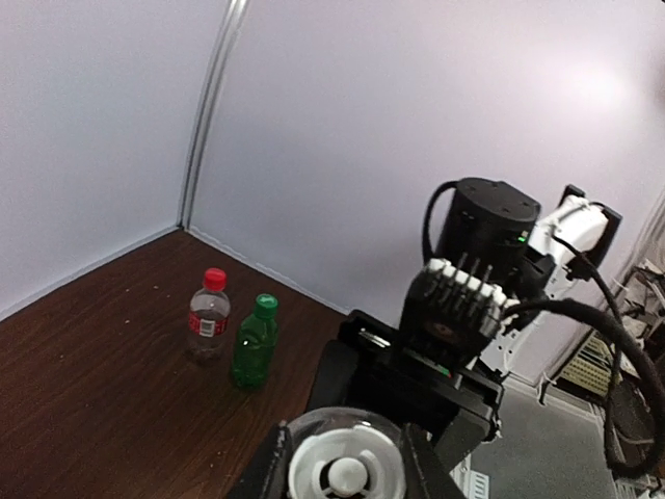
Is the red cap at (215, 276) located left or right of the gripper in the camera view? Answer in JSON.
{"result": "left"}
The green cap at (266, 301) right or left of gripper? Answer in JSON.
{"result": "left"}
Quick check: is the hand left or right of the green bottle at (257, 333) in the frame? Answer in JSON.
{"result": "right"}
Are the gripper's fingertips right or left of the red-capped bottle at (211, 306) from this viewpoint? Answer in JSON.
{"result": "right"}
